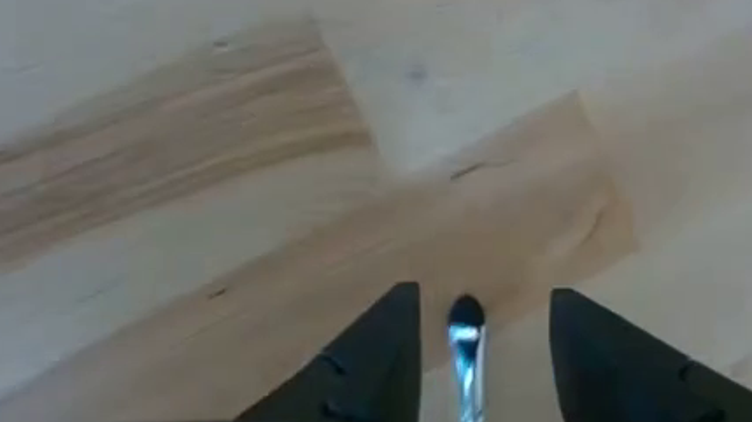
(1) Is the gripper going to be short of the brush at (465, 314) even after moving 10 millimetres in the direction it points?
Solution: yes
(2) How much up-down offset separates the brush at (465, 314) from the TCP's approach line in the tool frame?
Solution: down by 13 millimetres
